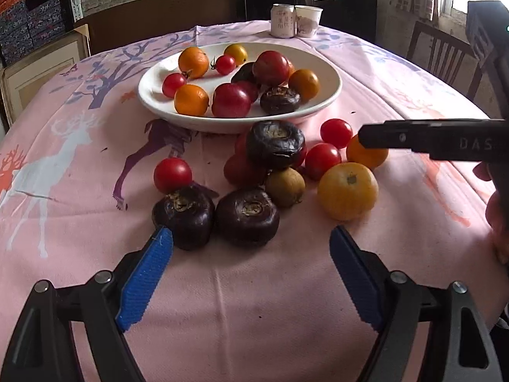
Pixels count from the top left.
Query: width of the dark fruit @ (x=246, y=213) less than 7 cm?
A: No B: Yes
Result: B
Query: Toward the dark fruit @ (x=246, y=213): must the white plate @ (x=150, y=87) shift left or right in the frame?
A: right B: left
Result: A
Query: Measured from the camera's view, what's the offset of the dark fruit @ (x=246, y=213) from the paper cup @ (x=308, y=15) in left/right, up/down and forward/back?
A: right 15.0 cm, down 41.6 cm and back 36.0 cm B: left 15.0 cm, up 41.6 cm and back 36.0 cm C: left 15.0 cm, down 41.6 cm and back 36.0 cm D: right 15.0 cm, up 41.6 cm and back 36.0 cm
Result: C
Query: Vertical direction only, in the image: which way is the dark fruit @ (x=246, y=213) from the white plate @ (x=150, y=87), up or down?
A: up B: down
Result: B
Query: When the dark fruit @ (x=246, y=213) is the comparison point, does the white plate @ (x=150, y=87) sit farther from the camera or closer to it?
A: farther B: closer
Result: A
